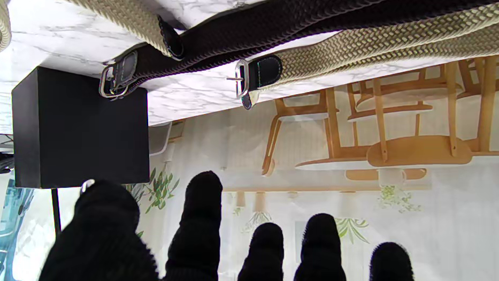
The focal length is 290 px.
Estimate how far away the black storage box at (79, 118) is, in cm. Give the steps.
Physical size ≈ 13.9 cm
Opposite edges: (78, 74), (81, 182)
Size in the image = sqrt((81 - 78)^2 + (182 - 74)^2) = 108 px
Depth = focal length * physical size / size in the image = 290 * 13.9 / 108 = 37.3 cm
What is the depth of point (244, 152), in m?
0.763
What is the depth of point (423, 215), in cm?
55.0
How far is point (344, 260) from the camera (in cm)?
60.1
